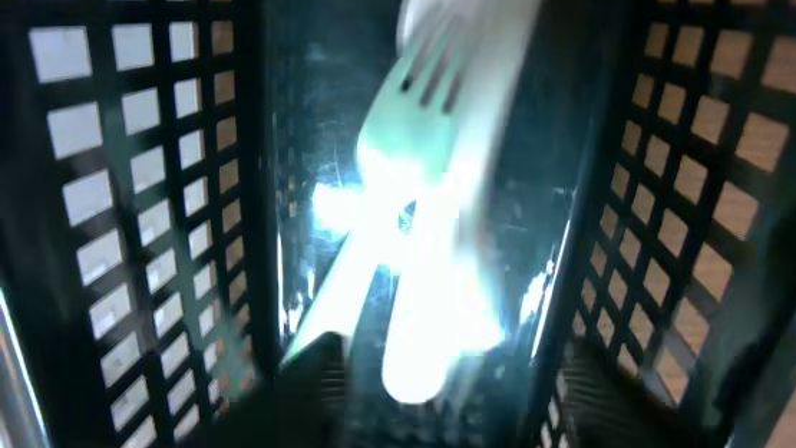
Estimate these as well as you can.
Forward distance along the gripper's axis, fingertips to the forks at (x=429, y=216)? About 4.1 centimetres.
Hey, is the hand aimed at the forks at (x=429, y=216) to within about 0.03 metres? Yes.
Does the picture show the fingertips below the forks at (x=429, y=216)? Yes.
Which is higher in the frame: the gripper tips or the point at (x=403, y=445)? The gripper tips.
